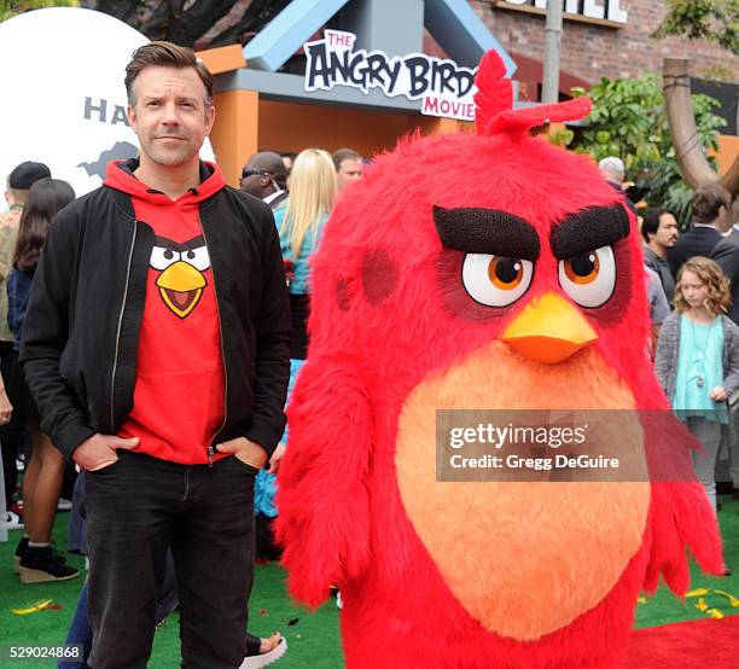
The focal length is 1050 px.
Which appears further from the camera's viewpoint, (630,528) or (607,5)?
(607,5)

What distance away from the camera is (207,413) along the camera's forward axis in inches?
84.7

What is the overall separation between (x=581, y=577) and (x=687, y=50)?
1616 cm

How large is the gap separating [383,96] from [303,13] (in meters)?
1.03

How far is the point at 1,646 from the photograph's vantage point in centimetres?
332

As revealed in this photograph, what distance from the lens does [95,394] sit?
210 centimetres

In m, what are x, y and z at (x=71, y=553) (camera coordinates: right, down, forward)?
(-1.26, 0.93, 4.44)

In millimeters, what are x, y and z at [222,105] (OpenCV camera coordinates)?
(-1225, -1911, 8750)

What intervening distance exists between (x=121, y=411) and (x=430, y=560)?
2.42 feet

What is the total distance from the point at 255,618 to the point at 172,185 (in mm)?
2073

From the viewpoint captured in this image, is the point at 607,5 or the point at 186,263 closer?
the point at 186,263

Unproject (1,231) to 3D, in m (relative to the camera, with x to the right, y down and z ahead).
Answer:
(-1.49, -0.42, 4.23)

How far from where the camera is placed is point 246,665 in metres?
3.30

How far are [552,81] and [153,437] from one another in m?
8.52

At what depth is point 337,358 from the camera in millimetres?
2402

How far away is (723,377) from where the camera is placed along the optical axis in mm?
4691

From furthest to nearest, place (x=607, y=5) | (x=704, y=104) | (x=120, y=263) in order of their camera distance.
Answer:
(x=607, y=5)
(x=704, y=104)
(x=120, y=263)

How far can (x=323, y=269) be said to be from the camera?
2510mm

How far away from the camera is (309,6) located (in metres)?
9.06

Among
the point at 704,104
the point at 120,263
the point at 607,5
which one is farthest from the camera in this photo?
the point at 607,5

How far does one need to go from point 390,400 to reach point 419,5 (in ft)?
27.3

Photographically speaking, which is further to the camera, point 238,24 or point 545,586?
point 238,24

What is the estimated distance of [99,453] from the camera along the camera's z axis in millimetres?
2104
